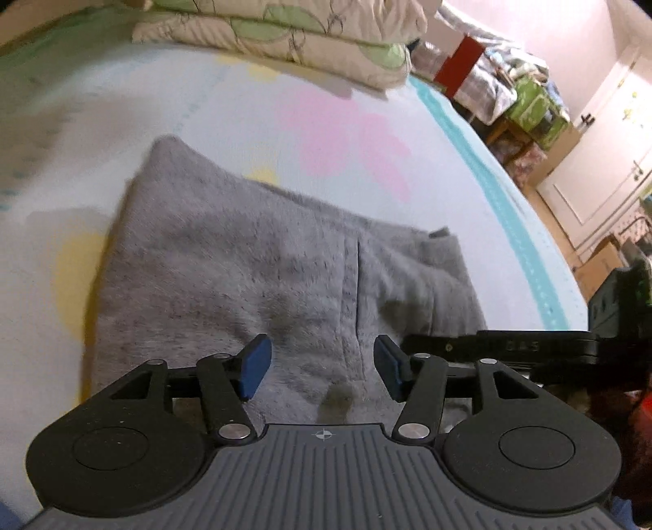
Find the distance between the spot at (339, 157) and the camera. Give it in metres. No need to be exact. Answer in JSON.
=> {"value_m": 0.34}
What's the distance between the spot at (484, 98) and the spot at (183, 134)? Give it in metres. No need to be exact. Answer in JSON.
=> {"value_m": 1.37}
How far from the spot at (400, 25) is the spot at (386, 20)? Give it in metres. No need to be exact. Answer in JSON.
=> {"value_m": 0.03}
